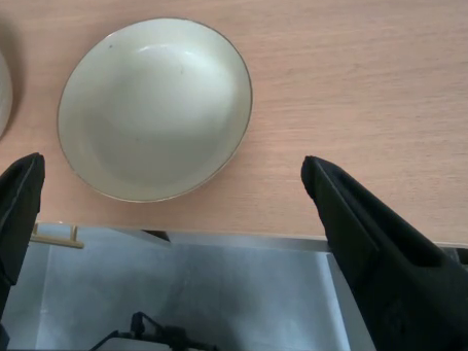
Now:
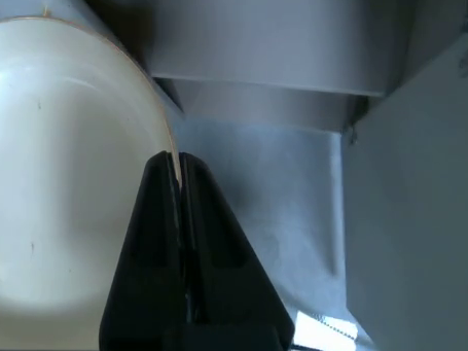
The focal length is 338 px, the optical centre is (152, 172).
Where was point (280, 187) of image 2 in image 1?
[277, 307]
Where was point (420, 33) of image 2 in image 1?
hidden
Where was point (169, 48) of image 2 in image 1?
hidden
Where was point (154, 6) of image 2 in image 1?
hidden
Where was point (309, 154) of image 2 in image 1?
[300, 271]
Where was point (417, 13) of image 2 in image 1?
hidden
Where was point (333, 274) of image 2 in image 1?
out of view
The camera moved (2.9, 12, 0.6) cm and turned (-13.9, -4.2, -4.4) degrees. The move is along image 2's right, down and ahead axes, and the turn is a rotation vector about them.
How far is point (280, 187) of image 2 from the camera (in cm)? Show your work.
Same point in image 1: (277, 307)
Lens distortion: small
Corrected for the turn = (277, 307) rotated by (13.9, 4.2, 4.4) degrees = (289, 231)
Disparity in y = 231 - 187 = 44 px
Pixels from centre = 231 - 172 = 59 px
Depth = (focal length · move down - pixels from centre · move ahead) / disparity = (338 · 12 - 59 · 0.6) / 44 = (4056 - 35.4) / 44 = 4020.6 / 44 = 91.4 cm
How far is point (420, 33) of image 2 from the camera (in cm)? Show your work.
Same point in image 1: hidden, so can't triangulate
Depth by eye ≈ 44.0 cm
